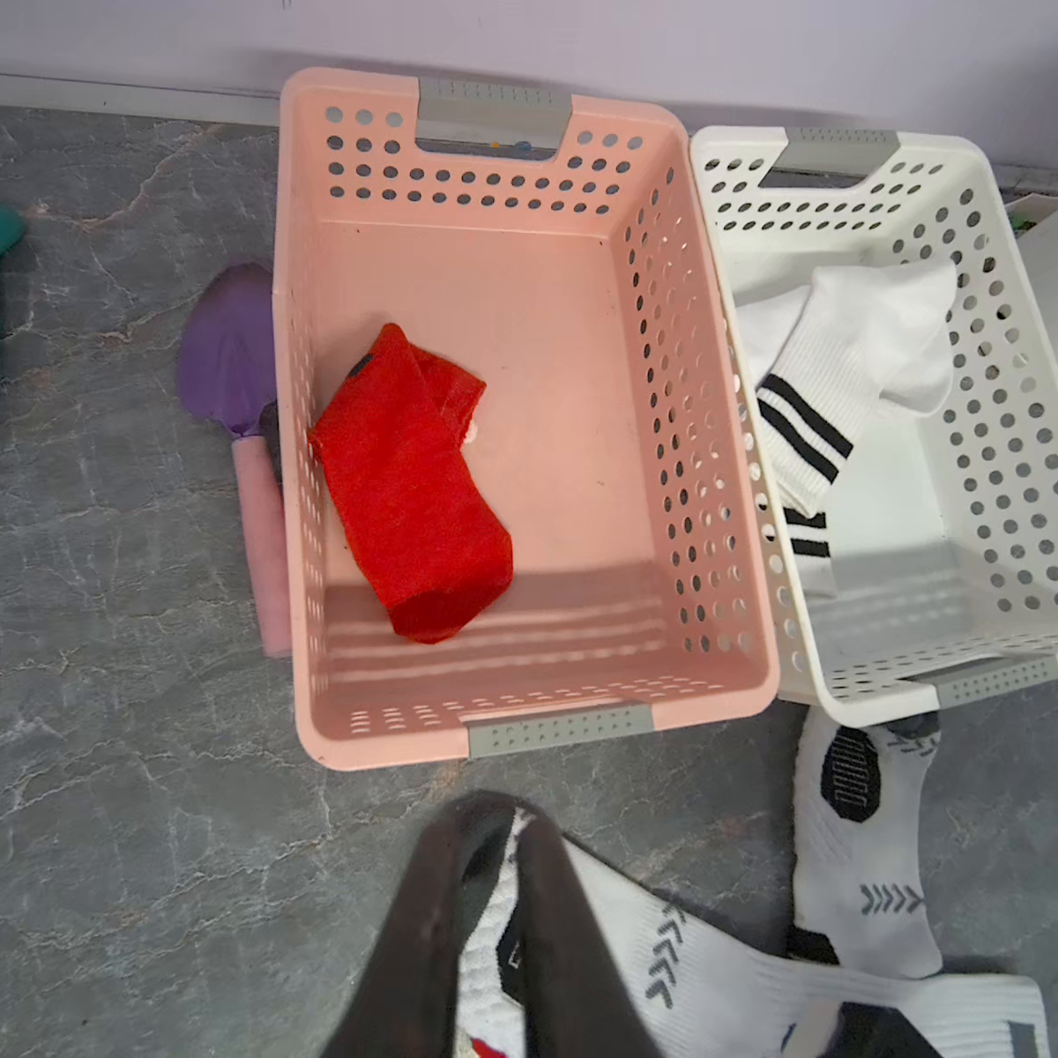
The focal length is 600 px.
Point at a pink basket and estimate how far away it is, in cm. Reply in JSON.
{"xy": [537, 270], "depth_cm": 37.7}
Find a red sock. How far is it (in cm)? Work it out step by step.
Position in the image: (426, 534)
Edge pixels: (372, 347), (473, 616)
Span in the image = sqrt((473 - 372)^2 + (616 - 347)^2) = 287 px
Real span: about 14.4 cm
Distance from the camera = focal length * real span / span in the image = 600 * 14.4 / 287 = 30.1 cm
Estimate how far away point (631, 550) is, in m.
0.352
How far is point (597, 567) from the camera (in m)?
0.346
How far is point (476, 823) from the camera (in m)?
0.309
